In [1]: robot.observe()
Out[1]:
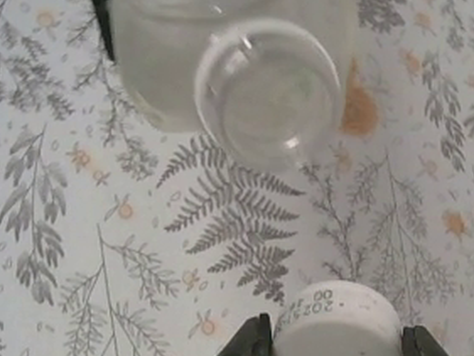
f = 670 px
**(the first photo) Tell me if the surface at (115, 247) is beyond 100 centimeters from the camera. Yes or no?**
no

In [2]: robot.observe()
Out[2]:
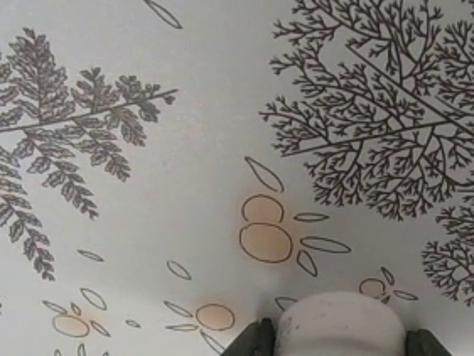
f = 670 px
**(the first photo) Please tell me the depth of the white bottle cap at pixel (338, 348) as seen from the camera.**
Roughly 12.1 centimeters from the viewpoint.

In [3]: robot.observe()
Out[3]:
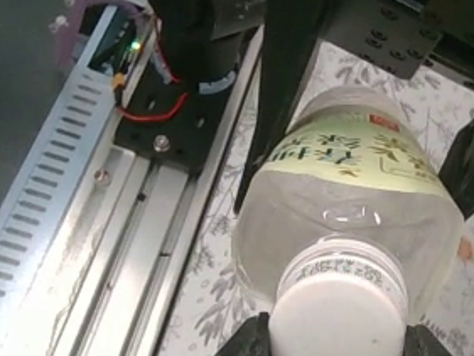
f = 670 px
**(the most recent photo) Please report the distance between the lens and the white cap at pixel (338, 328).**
Close to 13.3 centimeters.

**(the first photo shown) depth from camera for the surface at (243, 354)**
Maybe 12.0 centimeters.

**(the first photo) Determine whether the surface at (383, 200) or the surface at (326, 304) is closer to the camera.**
The surface at (326, 304) is nearer the lens.

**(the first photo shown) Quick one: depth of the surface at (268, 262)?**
44.7 centimeters, roughly.

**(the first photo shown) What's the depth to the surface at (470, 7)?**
The camera is 58.6 centimeters from the surface at (470, 7).

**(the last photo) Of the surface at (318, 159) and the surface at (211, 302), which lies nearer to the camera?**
The surface at (318, 159) is closer to the camera.

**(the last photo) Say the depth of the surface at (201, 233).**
That's 51.1 centimeters.

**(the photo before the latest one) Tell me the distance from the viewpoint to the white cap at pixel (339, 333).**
Approximately 13.4 centimeters.

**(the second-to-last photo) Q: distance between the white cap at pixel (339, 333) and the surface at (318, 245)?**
Somewhere around 1.9 centimeters.

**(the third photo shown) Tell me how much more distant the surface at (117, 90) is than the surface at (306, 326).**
Close to 40.8 centimeters.

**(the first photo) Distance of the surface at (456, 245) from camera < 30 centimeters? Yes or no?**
no

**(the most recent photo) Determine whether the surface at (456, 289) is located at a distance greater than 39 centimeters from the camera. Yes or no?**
yes

